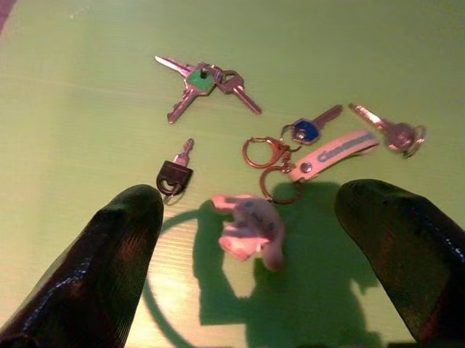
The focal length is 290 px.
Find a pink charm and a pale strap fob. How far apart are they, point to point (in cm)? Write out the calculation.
Pink charm: at (251, 229), depth ≈ 16.0 cm
Pale strap fob: at (334, 153), depth ≈ 18.7 cm
Offset in the image plane ≈ 7.0 cm
Depth offset = 18.7 - 16.0 = 2.7 cm
Straight-line distance = sqrt(offset in the image plane^2 + depth offset^2) = sqrt(7.0^2 + 2.7^2) = 7.5 cm
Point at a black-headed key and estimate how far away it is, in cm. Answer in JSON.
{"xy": [174, 174], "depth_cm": 18.7}
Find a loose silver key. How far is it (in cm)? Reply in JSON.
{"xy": [385, 130], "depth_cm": 20.4}
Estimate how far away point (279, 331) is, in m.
0.163
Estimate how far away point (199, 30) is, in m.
0.230
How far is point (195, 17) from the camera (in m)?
0.235
